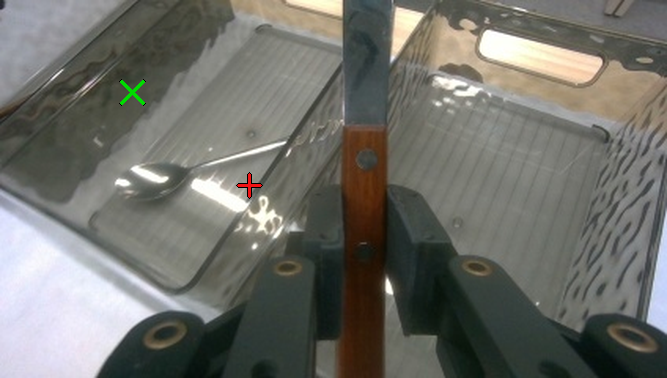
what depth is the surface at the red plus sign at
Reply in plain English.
The surface at the red plus sign sits about 0.269 meters away.
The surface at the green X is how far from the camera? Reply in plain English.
I'd estimate 0.270 meters.
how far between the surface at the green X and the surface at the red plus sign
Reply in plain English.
About 0.119 meters, straight-line.
